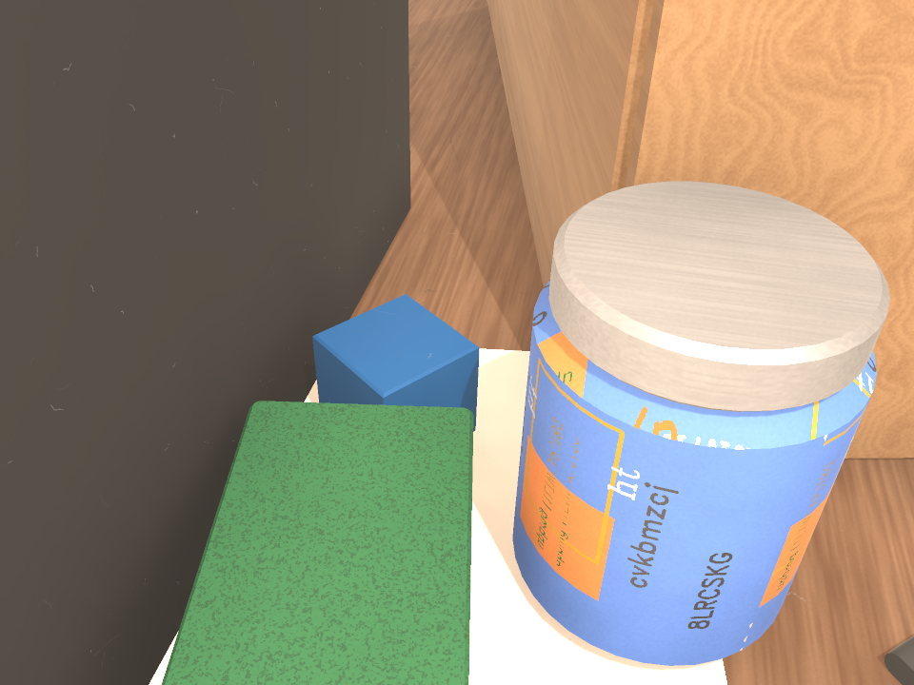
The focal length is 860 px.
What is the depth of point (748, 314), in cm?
16.1
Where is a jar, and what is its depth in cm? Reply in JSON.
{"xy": [688, 413], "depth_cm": 16.3}
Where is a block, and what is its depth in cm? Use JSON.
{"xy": [397, 360], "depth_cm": 24.9}
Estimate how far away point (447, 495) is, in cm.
20.7
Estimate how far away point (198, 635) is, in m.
0.18
